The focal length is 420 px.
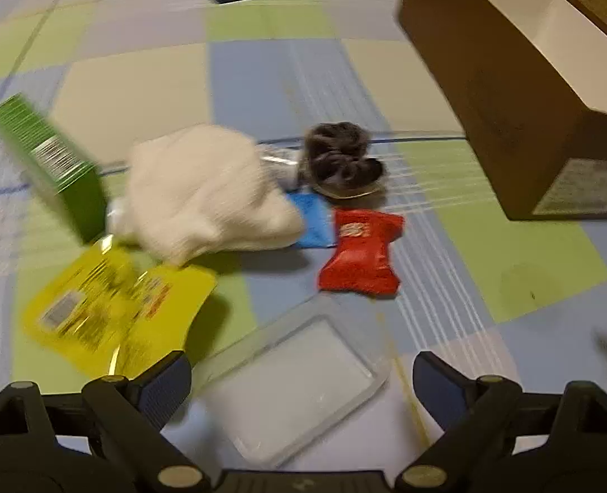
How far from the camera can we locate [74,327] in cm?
20.2

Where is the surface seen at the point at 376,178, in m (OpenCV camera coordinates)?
(0.048, -0.046, 0.273)

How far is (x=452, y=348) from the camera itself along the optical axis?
0.237 m

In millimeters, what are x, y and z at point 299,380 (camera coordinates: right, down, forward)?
(-2, 71, 215)

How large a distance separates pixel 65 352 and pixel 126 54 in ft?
1.034

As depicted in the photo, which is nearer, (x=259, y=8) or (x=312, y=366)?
(x=312, y=366)

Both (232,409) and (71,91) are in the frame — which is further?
(71,91)

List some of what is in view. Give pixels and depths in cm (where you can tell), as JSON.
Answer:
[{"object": "clear plastic lid", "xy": [297, 388]}, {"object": "checked tablecloth", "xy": [258, 69], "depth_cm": 37.5}]

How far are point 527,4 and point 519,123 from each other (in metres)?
0.353

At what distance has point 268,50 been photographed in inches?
15.71

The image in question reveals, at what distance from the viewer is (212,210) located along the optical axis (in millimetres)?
209

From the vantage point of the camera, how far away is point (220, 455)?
0.609 ft

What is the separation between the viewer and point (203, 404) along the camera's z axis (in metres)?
0.199

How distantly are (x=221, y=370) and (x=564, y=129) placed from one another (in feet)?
0.865

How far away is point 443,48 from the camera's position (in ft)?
1.250

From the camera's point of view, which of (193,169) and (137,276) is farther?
(137,276)

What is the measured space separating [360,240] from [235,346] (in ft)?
0.310

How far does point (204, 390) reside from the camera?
20.4cm
